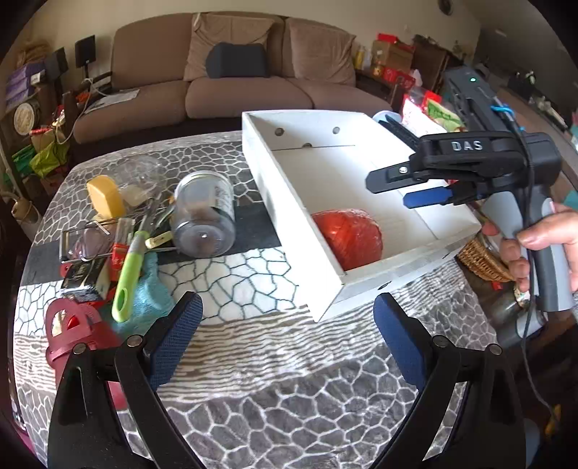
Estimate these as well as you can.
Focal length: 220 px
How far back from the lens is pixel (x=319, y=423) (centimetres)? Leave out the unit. 17
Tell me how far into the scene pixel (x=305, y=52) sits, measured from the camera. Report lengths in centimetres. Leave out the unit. 116
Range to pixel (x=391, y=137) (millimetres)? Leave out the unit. 437
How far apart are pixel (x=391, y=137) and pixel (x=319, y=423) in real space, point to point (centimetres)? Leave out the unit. 54
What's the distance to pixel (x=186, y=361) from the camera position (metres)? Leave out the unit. 0.20
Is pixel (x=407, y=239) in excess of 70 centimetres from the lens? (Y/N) N.
